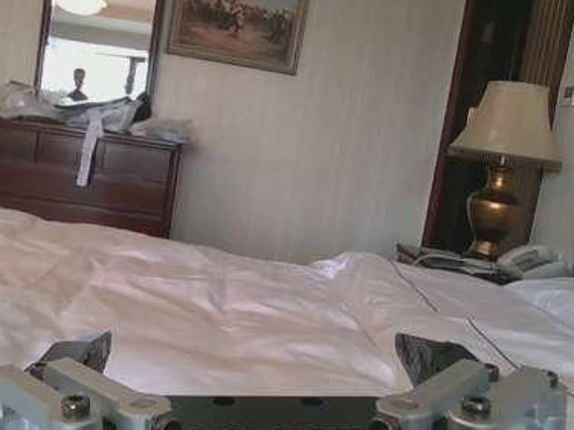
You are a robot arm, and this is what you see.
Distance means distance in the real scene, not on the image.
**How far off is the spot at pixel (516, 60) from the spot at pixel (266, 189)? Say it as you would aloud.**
One hundred sixty-six centimetres

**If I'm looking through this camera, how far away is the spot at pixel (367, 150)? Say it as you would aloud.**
Three hundred eighty-one centimetres

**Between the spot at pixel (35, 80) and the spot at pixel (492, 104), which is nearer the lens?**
The spot at pixel (492, 104)

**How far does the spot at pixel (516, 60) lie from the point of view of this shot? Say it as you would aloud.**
Three hundred sixty-four centimetres

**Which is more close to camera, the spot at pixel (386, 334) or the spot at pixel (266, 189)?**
The spot at pixel (386, 334)

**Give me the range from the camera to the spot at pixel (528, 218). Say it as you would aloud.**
Two hundred seventy centimetres

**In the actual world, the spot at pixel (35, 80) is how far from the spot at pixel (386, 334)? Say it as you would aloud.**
Three hundred seven centimetres

